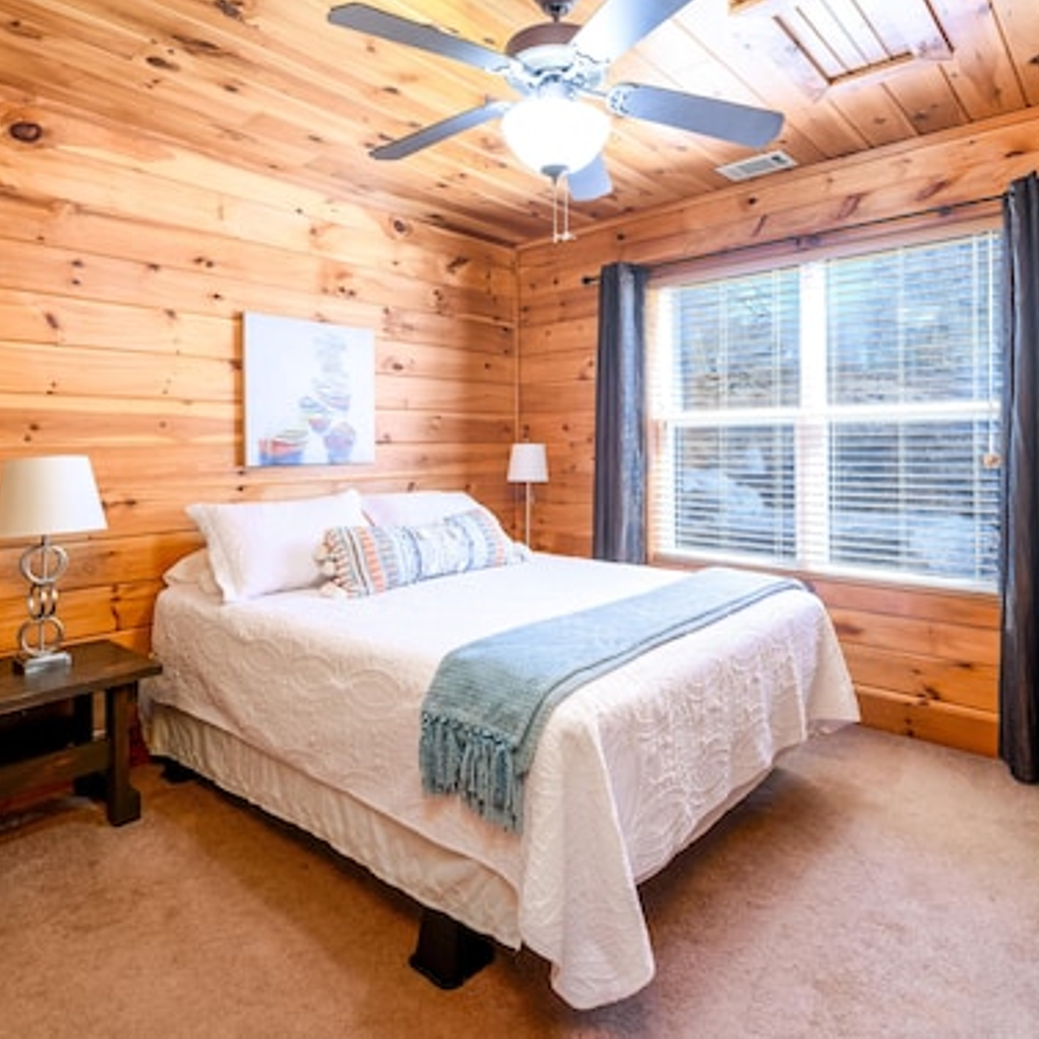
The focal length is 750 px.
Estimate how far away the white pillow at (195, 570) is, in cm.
294.5
